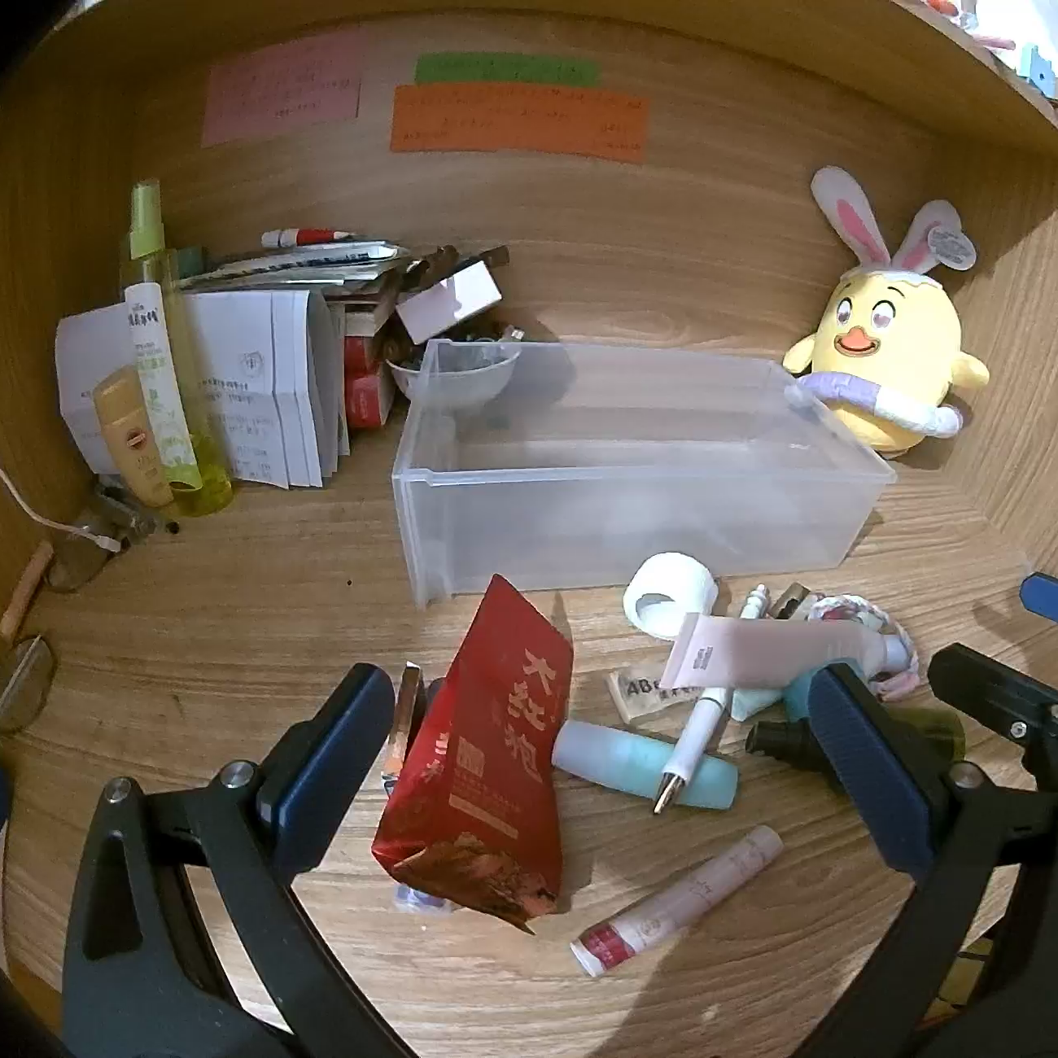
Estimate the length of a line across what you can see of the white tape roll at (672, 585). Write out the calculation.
True span ≈ 4.1 cm
Opposite edges: (646, 633), (694, 560)
Apparent span = sqrt((694 - 646)^2 + (633 - 560)^2) = 87 px
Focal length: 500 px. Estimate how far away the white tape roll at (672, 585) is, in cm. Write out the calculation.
Distance from the camera = focal length * true span / apparent span = 500 * 4.1 / 87 = 23.6 cm
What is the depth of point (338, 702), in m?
0.08
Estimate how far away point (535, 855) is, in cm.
12.5
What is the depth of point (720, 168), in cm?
34.9
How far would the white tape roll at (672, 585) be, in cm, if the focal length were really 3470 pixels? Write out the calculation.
Distance from the camera = focal length * true span / apparent span = 3470 * 4.1 / 87 = 163.5 cm
